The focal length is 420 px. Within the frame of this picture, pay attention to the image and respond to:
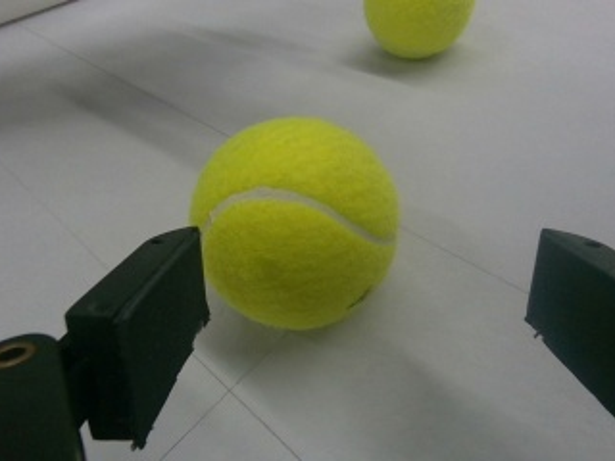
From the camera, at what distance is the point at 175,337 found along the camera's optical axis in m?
0.081

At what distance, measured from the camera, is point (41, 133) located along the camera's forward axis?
0.846 feet

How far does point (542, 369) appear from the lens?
5.09 inches

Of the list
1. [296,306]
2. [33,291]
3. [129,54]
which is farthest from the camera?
[129,54]

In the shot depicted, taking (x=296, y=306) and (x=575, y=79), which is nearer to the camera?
(x=296, y=306)

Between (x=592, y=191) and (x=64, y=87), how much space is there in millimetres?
327

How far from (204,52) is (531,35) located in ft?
0.763

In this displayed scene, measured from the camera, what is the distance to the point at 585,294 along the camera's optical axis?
76mm

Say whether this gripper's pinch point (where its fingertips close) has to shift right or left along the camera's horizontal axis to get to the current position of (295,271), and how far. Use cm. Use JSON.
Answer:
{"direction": "left", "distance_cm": 1.8}

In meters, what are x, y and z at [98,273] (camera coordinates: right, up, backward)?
(-0.087, -0.018, -0.178)

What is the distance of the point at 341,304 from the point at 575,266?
0.207 ft

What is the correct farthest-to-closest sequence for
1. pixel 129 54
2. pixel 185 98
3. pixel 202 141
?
pixel 129 54 > pixel 185 98 > pixel 202 141

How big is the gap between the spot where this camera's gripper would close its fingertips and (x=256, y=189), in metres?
0.033

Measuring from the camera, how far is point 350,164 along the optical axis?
0.118 m

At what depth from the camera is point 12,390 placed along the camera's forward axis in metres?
0.056

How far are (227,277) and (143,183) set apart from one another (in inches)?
4.64

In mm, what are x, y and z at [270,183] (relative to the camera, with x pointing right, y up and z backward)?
(-10, 13, -114)

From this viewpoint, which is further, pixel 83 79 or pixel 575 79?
pixel 83 79

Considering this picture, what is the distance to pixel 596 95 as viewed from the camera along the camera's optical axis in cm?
22.6

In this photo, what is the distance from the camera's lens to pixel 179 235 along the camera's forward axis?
3.56 inches

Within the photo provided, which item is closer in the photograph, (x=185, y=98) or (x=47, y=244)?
(x=47, y=244)

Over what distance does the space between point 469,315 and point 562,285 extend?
66mm

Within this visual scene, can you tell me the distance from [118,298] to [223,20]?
34.1 cm

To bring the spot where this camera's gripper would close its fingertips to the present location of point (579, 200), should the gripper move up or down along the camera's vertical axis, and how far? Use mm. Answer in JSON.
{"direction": "up", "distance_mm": 19}

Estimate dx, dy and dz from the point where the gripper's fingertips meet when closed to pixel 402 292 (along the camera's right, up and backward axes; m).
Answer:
(0.021, -0.017, -0.043)

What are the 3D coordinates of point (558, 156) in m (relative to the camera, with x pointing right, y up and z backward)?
(0.121, 0.036, -0.195)

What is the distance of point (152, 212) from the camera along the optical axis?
7.88 inches
